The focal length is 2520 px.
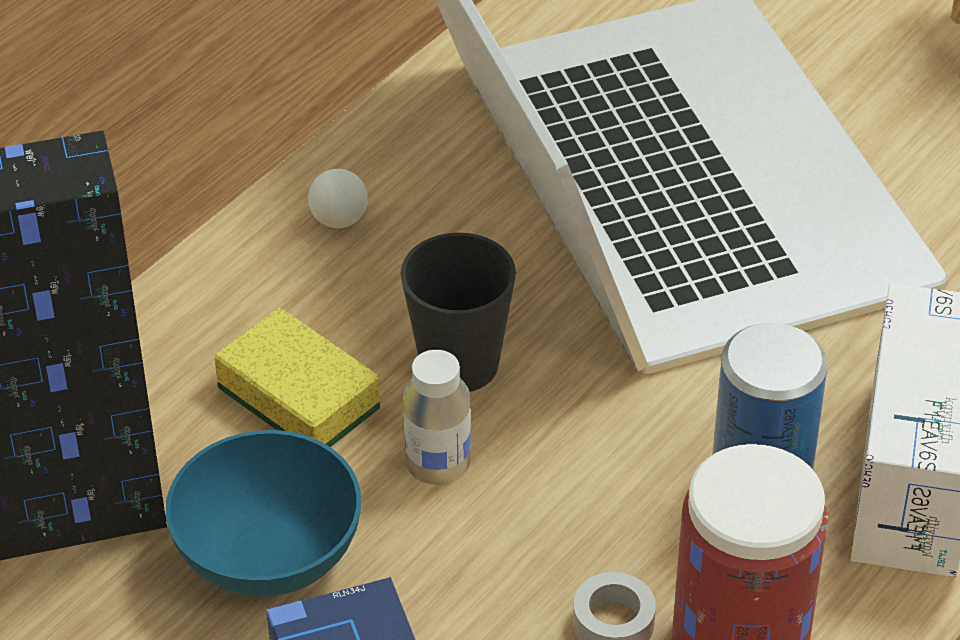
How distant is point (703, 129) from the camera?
6.165 ft

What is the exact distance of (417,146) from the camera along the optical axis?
1887 millimetres

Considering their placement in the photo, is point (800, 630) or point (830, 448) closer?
point (800, 630)

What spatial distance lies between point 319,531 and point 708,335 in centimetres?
31.0

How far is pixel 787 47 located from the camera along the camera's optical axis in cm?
196.5

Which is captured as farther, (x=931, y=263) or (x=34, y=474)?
(x=931, y=263)

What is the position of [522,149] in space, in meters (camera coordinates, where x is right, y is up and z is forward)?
(0.030, 0.119, 1.762)

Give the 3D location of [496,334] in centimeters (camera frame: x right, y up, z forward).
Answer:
(1.1, -1.0, 167.8)

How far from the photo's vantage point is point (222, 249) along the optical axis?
1811 mm

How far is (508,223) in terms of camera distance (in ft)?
5.998

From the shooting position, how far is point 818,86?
193.3 cm

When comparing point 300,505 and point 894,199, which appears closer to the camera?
point 300,505

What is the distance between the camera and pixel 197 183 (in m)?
3.240

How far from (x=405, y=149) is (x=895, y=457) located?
51.0 centimetres

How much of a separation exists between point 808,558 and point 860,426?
254 mm

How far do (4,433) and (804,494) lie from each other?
19.02 inches

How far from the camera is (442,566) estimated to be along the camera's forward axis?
63.29 inches
